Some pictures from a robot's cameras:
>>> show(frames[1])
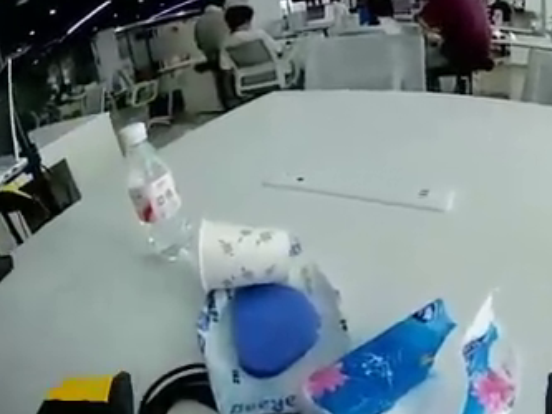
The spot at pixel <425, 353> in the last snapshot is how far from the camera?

It's 7.9 inches away.

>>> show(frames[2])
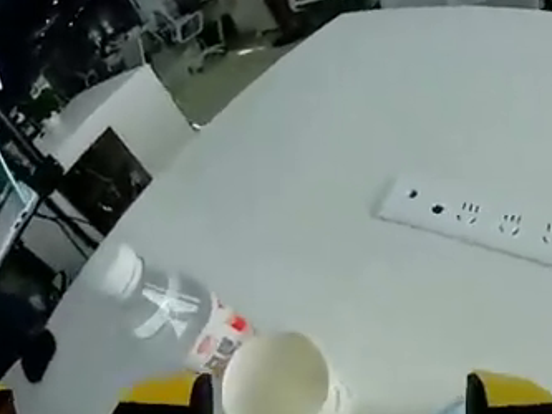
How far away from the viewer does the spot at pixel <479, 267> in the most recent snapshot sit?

I'd estimate 10.1 inches.

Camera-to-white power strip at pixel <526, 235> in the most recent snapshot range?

9.9 inches or so.

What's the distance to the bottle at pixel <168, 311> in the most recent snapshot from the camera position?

7.8 inches or so.

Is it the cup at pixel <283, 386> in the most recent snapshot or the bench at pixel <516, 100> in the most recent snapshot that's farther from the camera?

The bench, it's more distant.

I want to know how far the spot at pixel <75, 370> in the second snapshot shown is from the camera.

Estimated at 16.2 inches.

